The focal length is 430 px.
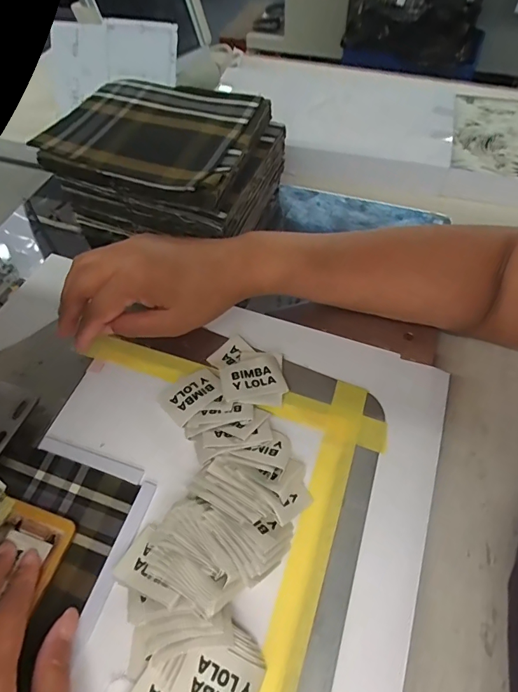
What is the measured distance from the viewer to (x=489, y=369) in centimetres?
37.0

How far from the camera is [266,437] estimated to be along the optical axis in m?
0.303

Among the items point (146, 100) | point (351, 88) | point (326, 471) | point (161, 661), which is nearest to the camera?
point (161, 661)

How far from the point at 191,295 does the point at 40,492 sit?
0.573 feet

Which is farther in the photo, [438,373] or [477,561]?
[438,373]

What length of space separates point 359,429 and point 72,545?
21.3 centimetres

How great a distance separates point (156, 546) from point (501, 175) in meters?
0.500

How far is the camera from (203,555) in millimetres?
252

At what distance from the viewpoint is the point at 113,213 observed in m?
0.393

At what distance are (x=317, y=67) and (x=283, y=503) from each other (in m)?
0.719

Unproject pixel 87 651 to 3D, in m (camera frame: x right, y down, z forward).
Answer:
(-0.099, 0.176, 0.246)

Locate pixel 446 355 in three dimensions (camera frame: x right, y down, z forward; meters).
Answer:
(0.164, 0.008, 0.372)

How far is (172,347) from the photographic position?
364mm

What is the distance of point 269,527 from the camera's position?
27.3 centimetres

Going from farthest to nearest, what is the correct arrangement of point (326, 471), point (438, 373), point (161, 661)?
point (438, 373) > point (326, 471) > point (161, 661)

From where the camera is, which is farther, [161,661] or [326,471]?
[326,471]

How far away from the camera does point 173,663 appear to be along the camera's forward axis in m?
0.229

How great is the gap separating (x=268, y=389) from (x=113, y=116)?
29.7 centimetres

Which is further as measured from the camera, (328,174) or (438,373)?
(328,174)

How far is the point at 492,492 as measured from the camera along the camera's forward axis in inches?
12.27

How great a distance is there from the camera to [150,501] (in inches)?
11.62

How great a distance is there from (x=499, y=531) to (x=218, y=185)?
0.326m

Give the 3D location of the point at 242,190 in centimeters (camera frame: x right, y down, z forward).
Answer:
(-1.4, -13.2, 36.1)
